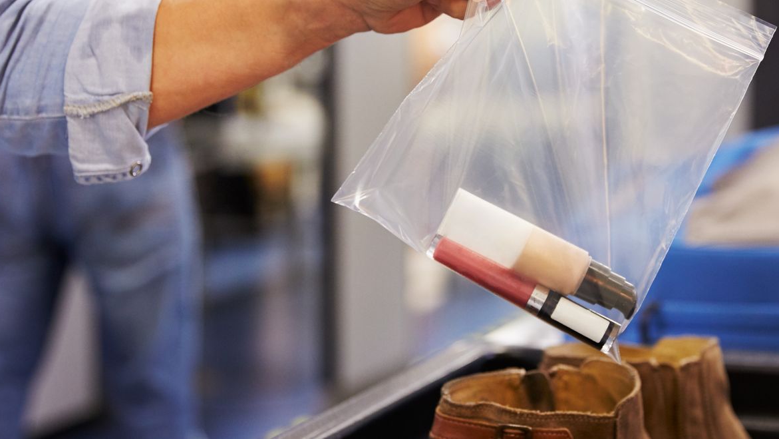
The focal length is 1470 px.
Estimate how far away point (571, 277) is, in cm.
77.2
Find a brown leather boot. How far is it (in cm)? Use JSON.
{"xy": [543, 404], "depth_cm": 86.3}
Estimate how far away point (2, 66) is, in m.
0.855
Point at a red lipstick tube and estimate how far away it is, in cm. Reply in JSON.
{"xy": [525, 293], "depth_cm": 76.9}
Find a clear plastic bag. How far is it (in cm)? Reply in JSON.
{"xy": [563, 130], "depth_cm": 82.7}
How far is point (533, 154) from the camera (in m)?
0.821
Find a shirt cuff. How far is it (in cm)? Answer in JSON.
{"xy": [113, 82], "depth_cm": 85.4}
